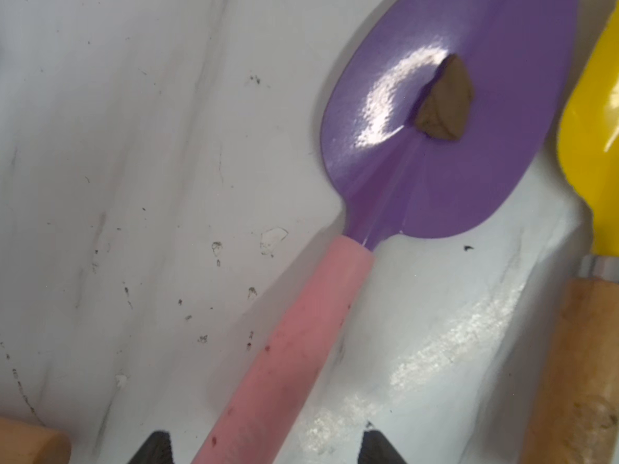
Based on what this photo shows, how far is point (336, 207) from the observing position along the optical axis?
0.14 meters

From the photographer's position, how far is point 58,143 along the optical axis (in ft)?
0.49

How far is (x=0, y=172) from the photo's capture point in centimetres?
15.0

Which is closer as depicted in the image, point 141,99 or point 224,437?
point 224,437

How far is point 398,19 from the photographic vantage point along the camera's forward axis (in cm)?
13.5

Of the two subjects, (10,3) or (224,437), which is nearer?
(224,437)

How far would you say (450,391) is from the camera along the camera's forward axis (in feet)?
0.47

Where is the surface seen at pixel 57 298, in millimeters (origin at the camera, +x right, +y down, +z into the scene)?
(-119, 29, 150)

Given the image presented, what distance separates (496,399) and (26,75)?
0.24 m

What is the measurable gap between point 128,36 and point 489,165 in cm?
15.2

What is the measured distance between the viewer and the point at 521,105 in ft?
0.44

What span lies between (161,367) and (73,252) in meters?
0.06

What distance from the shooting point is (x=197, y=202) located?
0.15 m

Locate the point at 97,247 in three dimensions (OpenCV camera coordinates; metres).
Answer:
(-0.097, 0.007, 0.149)

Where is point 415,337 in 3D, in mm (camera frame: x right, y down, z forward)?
(41, 40, 144)

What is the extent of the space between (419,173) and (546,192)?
1.82 inches

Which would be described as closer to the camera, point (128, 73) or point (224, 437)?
point (224, 437)

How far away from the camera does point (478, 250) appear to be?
14.3cm

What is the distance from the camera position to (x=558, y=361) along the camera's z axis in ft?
0.41

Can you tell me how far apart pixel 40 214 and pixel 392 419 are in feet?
0.58

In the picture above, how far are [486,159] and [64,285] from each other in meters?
0.18
